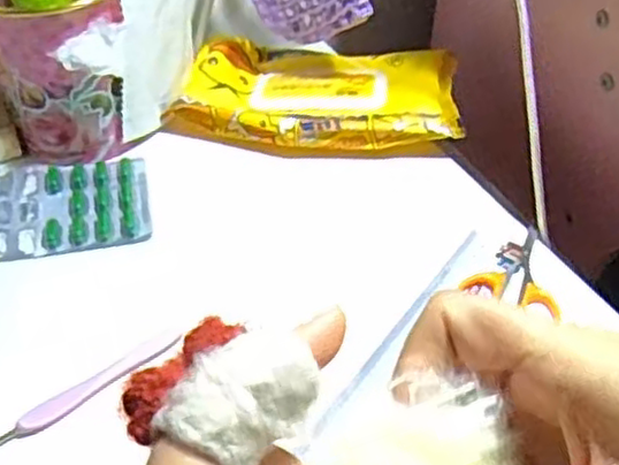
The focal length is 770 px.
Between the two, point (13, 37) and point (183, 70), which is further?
point (183, 70)

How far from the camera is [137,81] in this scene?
0.500m

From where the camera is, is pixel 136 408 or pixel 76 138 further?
pixel 76 138

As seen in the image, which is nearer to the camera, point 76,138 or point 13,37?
point 13,37

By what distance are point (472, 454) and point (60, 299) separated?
29.4 cm

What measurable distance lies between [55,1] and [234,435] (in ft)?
1.128

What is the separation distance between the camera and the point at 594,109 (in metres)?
0.500

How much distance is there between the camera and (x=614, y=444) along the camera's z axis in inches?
7.71

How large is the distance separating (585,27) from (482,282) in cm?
17.8

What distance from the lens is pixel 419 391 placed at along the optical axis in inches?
8.73

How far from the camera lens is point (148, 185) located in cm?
50.3

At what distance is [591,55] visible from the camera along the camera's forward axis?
0.488 metres

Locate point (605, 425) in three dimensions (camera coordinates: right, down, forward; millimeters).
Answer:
(76, 50, 197)

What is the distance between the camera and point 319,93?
54.9 centimetres

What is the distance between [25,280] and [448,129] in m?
0.284

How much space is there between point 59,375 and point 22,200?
0.456 ft

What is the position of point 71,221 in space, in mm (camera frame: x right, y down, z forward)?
(-149, -7, 479)

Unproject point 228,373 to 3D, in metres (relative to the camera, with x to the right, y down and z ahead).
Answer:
(-0.020, 0.035, 0.187)

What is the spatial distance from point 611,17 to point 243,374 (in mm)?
381

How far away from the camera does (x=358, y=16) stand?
1.699 feet

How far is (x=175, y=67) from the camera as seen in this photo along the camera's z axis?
0.535 m

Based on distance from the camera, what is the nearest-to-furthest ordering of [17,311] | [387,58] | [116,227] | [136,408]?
[136,408], [17,311], [116,227], [387,58]

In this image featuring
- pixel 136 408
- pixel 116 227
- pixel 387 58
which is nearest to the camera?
pixel 136 408
